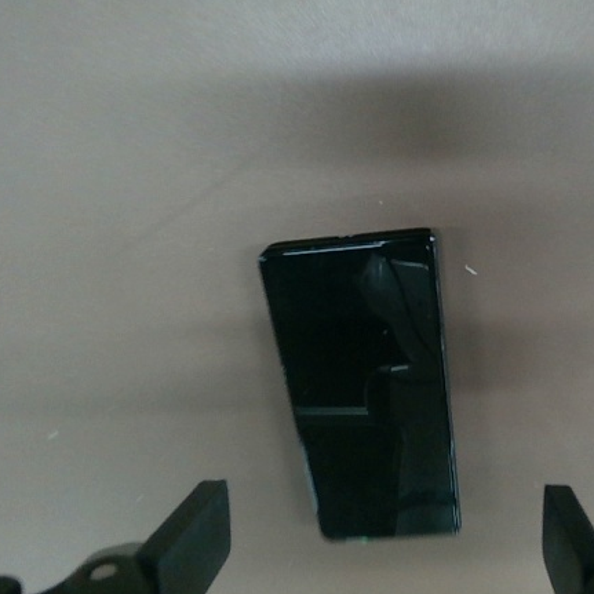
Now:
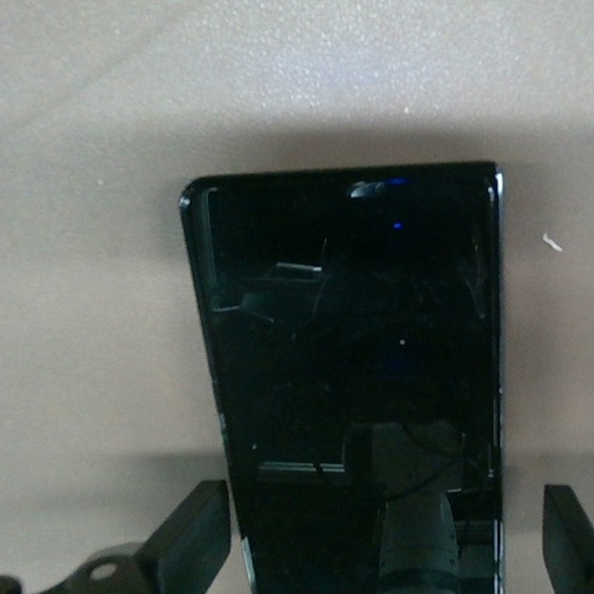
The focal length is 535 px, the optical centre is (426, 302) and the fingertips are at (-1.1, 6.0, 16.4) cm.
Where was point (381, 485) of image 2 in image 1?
[398, 421]
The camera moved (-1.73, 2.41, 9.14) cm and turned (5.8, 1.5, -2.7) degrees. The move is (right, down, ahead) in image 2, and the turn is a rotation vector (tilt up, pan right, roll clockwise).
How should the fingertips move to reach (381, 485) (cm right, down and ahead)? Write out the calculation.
Same point in image 1: (398, 421)
Lens distortion: small
Without the rotation = (398, 421) rotated by (-5.8, -1.5, 2.7) degrees = (376, 478)
Disparity in y = 478 − 485 = -7 px, too small to triangulate
Depth ≈ 13.4 cm
Right of the camera = (x − centre x) × depth / focal length = (381 − 426) × 13.4 / 535 = -1.1 cm
Down from the camera = (y − centre y) × depth / focal length = (485 − 302) × 13.4 / 535 = 4.6 cm
From the fingertips = (right, down, depth) − fingertips = (-1.1, 4.6, 13.4) − (-1.1, 6.0, 16.4) = (0.0, -1.4, -3.0) cm
Between the fingers? maybe
